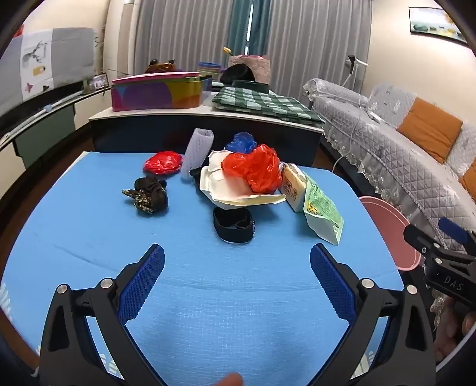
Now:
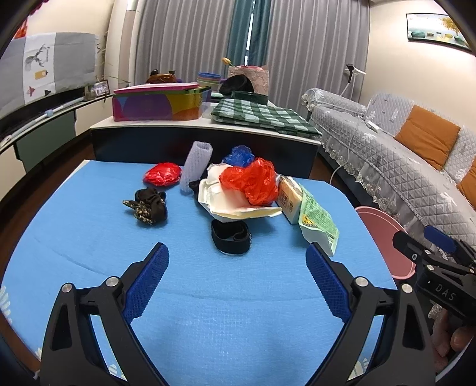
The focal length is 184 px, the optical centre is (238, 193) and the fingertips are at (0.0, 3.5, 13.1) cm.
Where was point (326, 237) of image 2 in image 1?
[331, 226]
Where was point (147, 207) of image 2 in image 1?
[147, 196]
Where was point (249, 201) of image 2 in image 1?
[252, 188]
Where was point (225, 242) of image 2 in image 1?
[228, 230]
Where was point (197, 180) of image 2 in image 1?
[198, 167]
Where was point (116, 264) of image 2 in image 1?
[116, 256]
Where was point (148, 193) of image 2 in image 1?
[147, 181]
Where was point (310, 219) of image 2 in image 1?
[314, 207]
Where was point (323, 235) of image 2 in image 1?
[328, 224]
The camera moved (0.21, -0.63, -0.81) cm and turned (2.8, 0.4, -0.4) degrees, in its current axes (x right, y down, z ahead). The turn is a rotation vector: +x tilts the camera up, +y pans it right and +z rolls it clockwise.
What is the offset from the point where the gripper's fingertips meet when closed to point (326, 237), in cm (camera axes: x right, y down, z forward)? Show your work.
In image 1: (331, 226)
Lens distortion: too large to triangulate
Depth ≈ 24.2 cm
Right of the camera ≈ 13.0 cm
Down from the camera ≈ 6.5 cm
Offset = (right, down, depth) - fingertips = (13.0, 6.5, 24.2) - (0.0, 3.5, 13.1) = (13.0, 3.0, 11.1) cm
Between the fingers? no
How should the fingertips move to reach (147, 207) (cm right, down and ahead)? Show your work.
In image 1: (147, 196)
Lens distortion: small
Without the rotation = (147, 196) rotated by (-2.8, -0.4, 0.4) degrees = (145, 204)
Shift in y = 204 - 207 = -3 px, too small to triangulate
Depth ≈ 25.4 cm
Right of the camera ≈ -13.8 cm
Down from the camera ≈ 2.1 cm
Offset = (right, down, depth) - fingertips = (-13.8, 2.1, 25.4) - (0.0, 3.5, 13.1) = (-13.8, -1.4, 12.3) cm
Between the fingers? no
